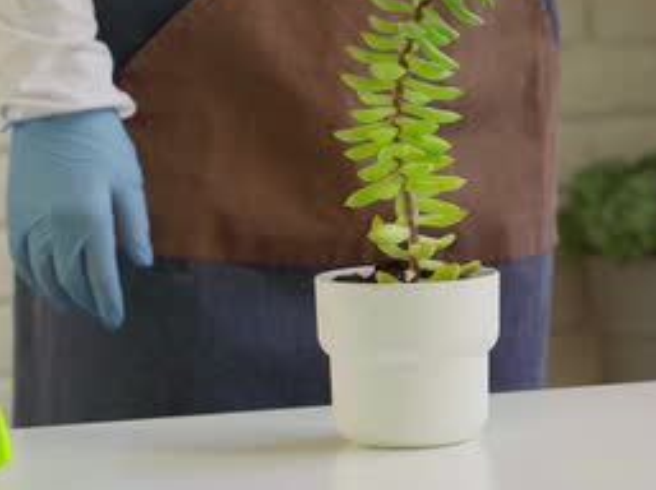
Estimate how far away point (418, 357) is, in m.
2.025
